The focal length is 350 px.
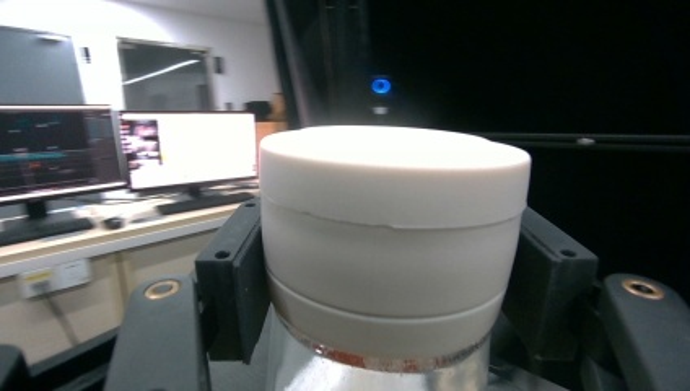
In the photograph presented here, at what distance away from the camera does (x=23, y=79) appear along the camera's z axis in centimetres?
226.4

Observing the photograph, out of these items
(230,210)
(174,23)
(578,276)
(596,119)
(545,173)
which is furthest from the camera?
(174,23)

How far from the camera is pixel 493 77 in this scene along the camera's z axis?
107.0cm

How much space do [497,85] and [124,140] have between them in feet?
4.792

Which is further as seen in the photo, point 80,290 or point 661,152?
point 80,290

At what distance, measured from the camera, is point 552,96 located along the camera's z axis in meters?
0.942

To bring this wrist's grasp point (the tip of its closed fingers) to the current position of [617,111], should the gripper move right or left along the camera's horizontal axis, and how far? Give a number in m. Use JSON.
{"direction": "right", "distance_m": 0.631}

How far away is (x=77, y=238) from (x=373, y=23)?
134.1 centimetres

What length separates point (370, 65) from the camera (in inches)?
58.44

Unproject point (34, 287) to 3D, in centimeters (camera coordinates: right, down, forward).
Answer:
(-96.1, 28.3, 109.0)

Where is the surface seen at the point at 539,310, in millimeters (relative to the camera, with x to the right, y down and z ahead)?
(41, 24, 74)

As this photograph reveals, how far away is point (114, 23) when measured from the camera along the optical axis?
112.00 inches

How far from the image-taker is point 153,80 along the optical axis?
309.1 cm

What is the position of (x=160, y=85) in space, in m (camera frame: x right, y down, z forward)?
(-1.639, -0.982, 3.130)

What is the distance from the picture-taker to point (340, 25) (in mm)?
1410

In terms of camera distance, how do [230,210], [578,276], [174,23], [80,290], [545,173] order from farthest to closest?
[174,23] > [230,210] > [80,290] > [545,173] > [578,276]

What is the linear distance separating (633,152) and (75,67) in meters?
3.127

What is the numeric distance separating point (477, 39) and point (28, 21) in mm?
3084

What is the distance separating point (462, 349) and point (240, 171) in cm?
183.9

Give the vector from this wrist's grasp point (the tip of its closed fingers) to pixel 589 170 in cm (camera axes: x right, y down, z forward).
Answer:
(61.6, -7.4, 78.4)

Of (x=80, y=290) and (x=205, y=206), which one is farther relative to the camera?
(x=205, y=206)

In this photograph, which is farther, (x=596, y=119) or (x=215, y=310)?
(x=596, y=119)

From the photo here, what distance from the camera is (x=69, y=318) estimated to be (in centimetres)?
116.7

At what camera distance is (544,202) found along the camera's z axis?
3.352 feet

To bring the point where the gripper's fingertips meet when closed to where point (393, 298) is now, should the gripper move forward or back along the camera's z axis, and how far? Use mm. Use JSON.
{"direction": "back", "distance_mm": 52}

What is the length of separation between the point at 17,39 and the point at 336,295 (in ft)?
10.419

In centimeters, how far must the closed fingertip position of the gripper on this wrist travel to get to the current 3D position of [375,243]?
5.5
